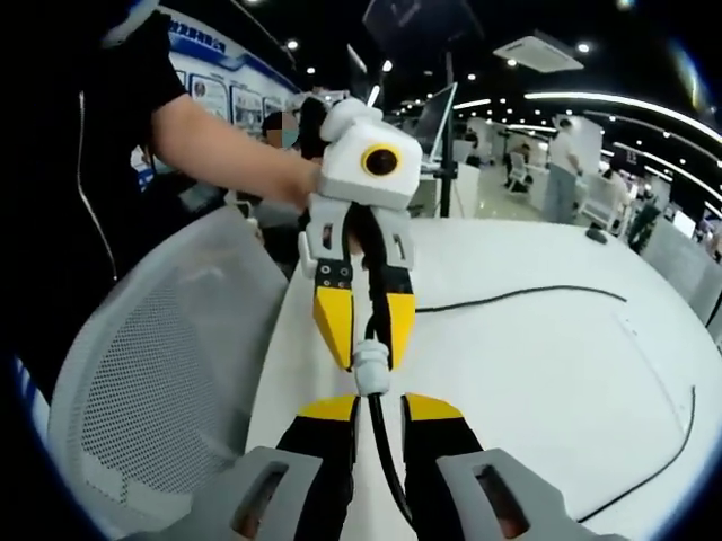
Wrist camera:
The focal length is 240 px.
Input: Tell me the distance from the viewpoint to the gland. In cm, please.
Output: 12.1
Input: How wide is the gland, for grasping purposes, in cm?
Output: 1.9
